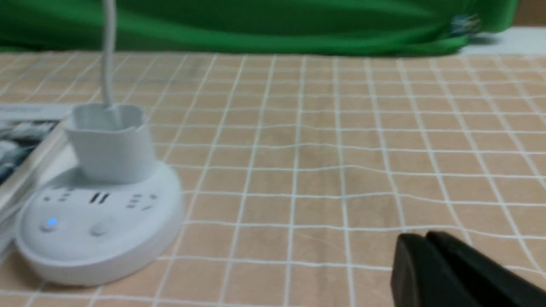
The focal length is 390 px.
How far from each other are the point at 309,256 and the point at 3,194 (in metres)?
0.280

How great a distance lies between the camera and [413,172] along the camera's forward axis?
40.8cm

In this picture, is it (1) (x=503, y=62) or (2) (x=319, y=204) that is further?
(1) (x=503, y=62)

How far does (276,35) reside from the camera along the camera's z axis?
0.651 meters

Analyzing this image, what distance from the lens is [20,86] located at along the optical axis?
585mm

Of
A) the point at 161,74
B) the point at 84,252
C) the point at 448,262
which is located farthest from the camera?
the point at 161,74

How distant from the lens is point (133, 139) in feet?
1.081

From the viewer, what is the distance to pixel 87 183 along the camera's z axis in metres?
0.355

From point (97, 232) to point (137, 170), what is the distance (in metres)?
0.065

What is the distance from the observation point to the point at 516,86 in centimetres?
54.8

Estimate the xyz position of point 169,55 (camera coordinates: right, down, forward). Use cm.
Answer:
(-19.2, -18.0, 66.4)

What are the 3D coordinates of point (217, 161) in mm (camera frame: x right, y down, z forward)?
(-70, 1, 429)

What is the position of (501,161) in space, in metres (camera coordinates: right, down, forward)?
(0.239, 0.001, 0.421)

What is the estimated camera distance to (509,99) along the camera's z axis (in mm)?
520

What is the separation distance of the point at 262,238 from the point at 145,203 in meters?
0.106

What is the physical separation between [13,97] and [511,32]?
2.724 feet

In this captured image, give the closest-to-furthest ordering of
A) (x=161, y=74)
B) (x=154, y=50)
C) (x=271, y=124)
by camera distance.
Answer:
(x=271, y=124) → (x=161, y=74) → (x=154, y=50)

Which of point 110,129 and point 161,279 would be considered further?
point 110,129

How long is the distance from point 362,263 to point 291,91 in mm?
300

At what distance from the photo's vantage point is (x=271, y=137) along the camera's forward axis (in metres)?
0.465

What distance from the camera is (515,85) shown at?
0.550m

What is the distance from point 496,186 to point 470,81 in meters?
0.232

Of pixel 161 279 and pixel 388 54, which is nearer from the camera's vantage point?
pixel 161 279
